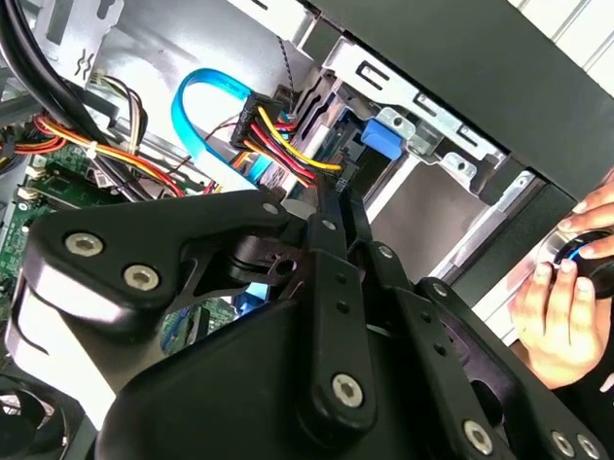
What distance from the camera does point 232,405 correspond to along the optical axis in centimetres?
6.1

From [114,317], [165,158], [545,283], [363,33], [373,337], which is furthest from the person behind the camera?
[545,283]

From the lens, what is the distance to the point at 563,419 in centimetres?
8.5

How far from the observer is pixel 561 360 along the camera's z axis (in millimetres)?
395

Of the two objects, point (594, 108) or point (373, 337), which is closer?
point (373, 337)

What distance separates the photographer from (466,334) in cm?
10.6

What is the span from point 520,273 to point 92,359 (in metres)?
0.427

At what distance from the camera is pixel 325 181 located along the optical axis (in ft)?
0.512

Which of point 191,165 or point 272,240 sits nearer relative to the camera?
point 272,240

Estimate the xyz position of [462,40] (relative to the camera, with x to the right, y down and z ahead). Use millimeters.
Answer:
(51, -63, 126)

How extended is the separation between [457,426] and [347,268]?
0.143 ft

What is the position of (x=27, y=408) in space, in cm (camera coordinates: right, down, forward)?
(-23.5, 15.1, 32.0)

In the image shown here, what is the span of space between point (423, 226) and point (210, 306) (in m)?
0.220

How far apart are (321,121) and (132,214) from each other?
0.113 m

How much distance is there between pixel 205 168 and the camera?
13.5 centimetres

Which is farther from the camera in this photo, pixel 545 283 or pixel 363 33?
pixel 545 283

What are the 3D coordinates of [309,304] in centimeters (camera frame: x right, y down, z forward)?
(0.1, 1.6, 8.4)

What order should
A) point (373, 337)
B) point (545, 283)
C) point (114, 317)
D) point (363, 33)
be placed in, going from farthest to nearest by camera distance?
point (545, 283) > point (363, 33) > point (373, 337) > point (114, 317)

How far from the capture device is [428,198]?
0.249m

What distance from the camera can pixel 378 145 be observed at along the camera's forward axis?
0.153 m

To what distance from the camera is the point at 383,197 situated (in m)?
0.173

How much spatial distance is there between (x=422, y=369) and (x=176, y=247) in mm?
57

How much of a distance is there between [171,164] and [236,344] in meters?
0.271
